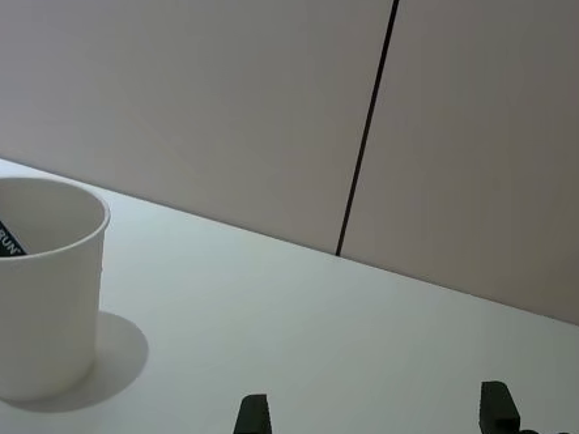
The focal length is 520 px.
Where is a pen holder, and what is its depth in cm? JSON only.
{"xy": [26, 293], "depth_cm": 25.3}
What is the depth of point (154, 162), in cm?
50.5
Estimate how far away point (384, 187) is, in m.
0.470
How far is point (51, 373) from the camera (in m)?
0.298
